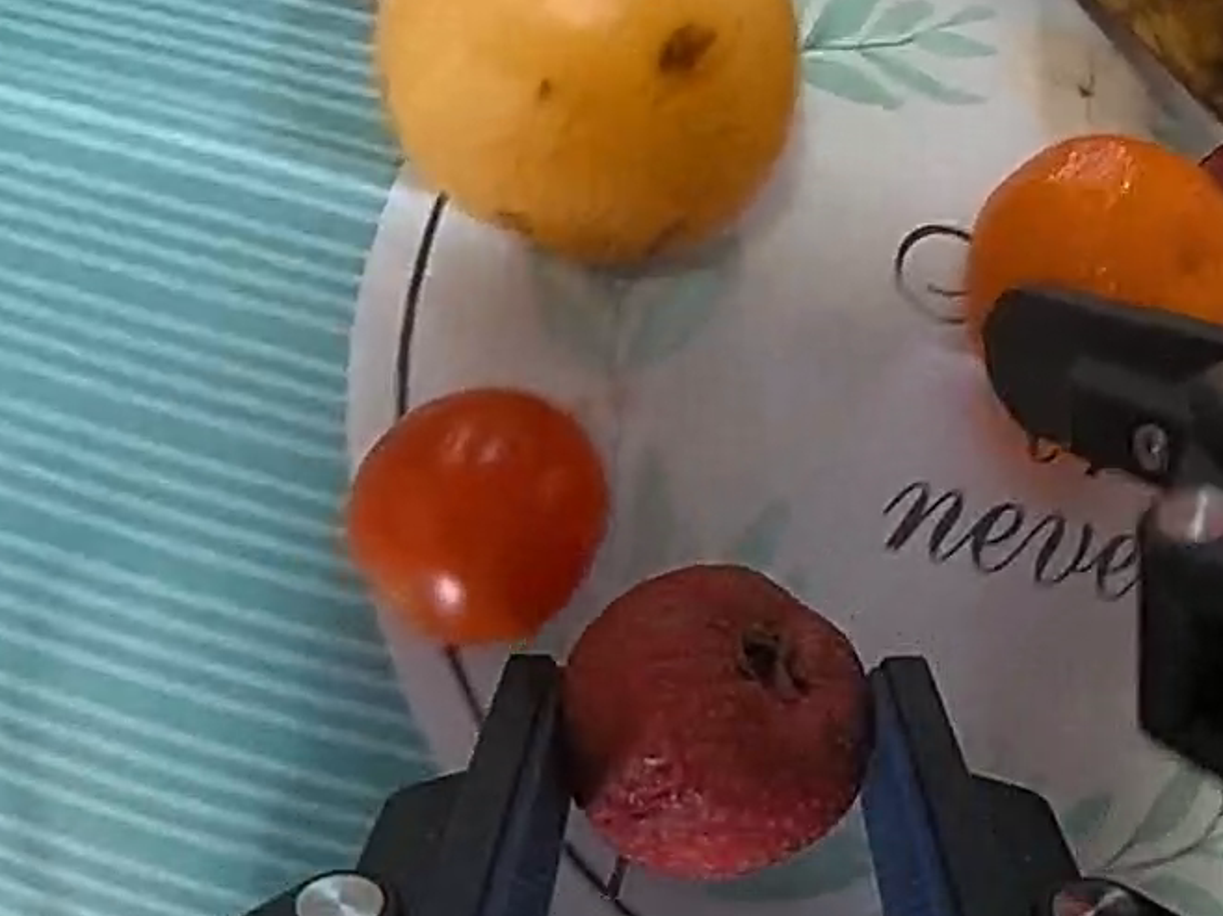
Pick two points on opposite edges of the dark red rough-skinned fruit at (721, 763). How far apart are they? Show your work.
Real span ≈ 3.2 cm
Opposite edges: (697, 568), (736, 876)
Span in the image = √((736 - 697)² + (876 - 568)²) = 310 px
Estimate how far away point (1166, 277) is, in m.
0.142
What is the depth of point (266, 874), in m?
0.119
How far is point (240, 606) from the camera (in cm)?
12.9
